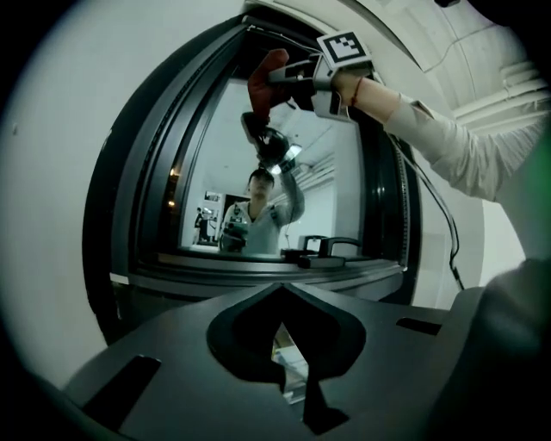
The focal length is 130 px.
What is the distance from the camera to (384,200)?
1.404 feet

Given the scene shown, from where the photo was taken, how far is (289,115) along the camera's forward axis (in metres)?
1.58

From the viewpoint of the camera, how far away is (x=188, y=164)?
0.27m

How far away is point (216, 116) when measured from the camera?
37.3 centimetres

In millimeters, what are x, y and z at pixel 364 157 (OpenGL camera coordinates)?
(413, 301, -523)

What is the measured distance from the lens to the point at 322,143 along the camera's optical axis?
2138 millimetres

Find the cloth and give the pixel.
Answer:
[263,81]

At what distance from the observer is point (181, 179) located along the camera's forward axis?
244mm

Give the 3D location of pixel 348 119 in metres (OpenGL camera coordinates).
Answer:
(0.129, 0.186, -0.189)

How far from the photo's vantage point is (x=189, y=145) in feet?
0.79

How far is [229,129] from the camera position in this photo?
6.645 feet

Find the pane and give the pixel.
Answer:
[257, 171]

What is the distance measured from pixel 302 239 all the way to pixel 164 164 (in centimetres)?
34.0

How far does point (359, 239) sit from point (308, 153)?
2470 millimetres

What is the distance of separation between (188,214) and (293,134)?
2336 mm

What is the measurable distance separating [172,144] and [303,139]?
2448 millimetres

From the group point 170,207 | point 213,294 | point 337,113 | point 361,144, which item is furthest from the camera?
point 361,144

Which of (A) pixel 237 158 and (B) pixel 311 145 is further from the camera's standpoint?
(A) pixel 237 158

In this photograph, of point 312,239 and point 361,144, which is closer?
point 312,239

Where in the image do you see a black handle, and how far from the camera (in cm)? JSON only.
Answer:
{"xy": [324, 251], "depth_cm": 25.9}
